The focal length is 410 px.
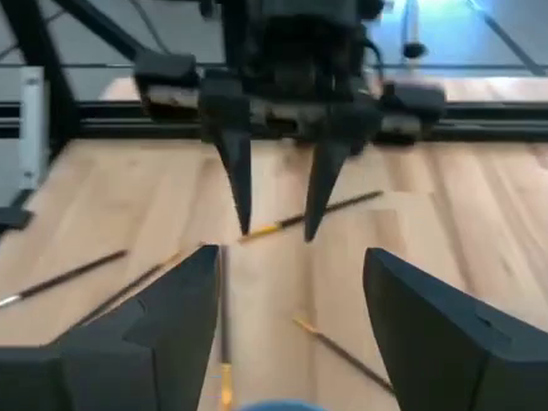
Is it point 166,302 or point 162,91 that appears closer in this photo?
point 166,302

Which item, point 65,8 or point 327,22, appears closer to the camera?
point 327,22

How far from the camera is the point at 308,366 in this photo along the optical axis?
0.33 meters

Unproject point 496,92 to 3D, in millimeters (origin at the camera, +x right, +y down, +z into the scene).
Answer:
(337, -171, 630)

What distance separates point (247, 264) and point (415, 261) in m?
0.16

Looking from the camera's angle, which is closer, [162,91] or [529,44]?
[162,91]

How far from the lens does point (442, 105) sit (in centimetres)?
24.4

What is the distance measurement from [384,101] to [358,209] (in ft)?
0.73

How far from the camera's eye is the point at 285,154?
532mm

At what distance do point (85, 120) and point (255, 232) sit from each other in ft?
1.05

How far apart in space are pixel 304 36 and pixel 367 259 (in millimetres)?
159

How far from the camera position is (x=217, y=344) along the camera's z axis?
34.0 centimetres

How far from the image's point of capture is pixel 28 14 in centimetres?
45.4

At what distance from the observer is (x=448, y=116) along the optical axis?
22.44 inches

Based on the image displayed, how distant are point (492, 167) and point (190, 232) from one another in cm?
36.9

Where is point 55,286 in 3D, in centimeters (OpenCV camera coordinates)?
(-21.1, 7.8, 38.5)

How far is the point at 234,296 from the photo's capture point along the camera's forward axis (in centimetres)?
37.6

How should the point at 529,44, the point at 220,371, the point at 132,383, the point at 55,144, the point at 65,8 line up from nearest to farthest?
the point at 132,383
the point at 220,371
the point at 65,8
the point at 55,144
the point at 529,44

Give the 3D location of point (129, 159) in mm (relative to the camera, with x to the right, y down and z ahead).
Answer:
(-189, -59, 529)

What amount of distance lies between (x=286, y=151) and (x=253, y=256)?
0.18 m

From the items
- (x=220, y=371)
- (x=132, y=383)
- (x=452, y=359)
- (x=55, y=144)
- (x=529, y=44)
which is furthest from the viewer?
(x=529, y=44)

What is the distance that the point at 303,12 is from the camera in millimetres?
198

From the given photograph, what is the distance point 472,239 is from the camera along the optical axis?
0.42 meters
